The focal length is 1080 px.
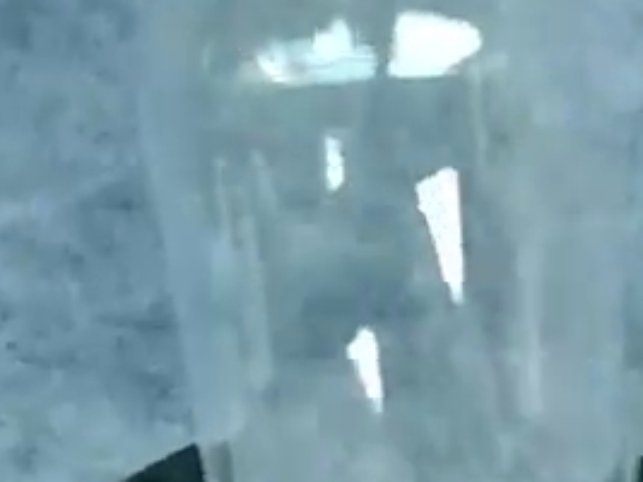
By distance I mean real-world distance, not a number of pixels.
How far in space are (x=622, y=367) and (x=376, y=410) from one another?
0.094 ft

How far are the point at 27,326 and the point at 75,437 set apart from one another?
16 millimetres

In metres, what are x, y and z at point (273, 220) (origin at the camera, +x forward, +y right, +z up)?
(0.116, -0.005, 0.002)

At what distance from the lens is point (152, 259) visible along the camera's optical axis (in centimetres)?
12.4

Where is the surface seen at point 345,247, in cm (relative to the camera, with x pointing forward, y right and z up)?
(11.5, 0.3, -0.1)

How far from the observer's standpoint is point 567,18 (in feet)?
0.37

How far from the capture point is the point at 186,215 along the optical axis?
12.2cm

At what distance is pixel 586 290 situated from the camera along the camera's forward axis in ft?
0.39

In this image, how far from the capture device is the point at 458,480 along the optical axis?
0.416ft

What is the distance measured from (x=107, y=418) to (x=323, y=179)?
0.04m

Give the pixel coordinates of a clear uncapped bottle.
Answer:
[379, 261]

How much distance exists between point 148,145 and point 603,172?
50 mm

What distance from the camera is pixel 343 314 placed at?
4.67 inches

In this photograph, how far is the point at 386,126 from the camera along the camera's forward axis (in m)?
0.11

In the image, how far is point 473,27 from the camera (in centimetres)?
11.3
